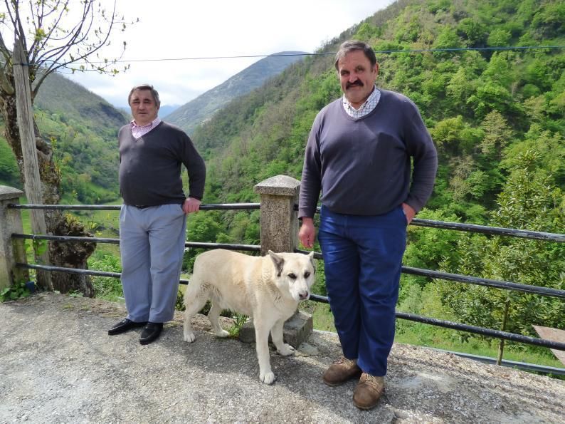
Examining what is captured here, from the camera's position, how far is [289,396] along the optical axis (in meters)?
2.60

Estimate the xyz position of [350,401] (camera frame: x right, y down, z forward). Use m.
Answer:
(0.50, 1.39, 2.53)

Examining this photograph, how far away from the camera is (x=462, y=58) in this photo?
64250 mm

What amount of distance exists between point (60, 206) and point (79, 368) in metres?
2.16

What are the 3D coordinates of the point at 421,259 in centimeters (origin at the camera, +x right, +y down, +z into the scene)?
(1485, 509, 3684)

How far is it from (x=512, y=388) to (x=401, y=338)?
755 centimetres

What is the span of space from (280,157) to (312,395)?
57.9m

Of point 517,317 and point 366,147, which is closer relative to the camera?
point 366,147

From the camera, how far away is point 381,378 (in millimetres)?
2551

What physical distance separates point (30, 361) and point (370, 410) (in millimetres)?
2971

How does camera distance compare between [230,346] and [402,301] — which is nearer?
[230,346]

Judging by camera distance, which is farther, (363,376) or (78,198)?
(78,198)

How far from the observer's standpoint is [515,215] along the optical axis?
11695 millimetres

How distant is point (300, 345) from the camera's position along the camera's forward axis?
3322 mm

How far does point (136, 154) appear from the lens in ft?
10.7

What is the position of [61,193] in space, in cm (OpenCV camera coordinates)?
(-482, -40, 753)

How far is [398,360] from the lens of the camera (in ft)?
10.1

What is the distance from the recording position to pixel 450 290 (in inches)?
729

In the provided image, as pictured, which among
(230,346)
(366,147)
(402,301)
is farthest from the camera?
(402,301)

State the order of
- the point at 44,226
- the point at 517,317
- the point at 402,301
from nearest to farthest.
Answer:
the point at 44,226 < the point at 517,317 < the point at 402,301

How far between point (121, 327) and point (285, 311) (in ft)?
6.07

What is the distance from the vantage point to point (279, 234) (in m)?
3.41

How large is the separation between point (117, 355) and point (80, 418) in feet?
2.49
